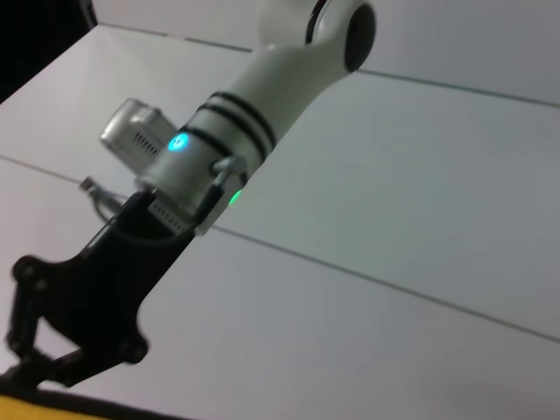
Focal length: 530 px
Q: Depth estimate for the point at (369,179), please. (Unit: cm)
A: approx. 66.1 cm
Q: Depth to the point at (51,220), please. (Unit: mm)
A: approx. 676 mm
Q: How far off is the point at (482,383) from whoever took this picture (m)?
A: approx. 0.494 m
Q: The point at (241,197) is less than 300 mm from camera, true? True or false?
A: false
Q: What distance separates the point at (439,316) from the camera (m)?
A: approx. 0.539 m
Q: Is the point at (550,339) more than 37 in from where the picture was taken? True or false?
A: false
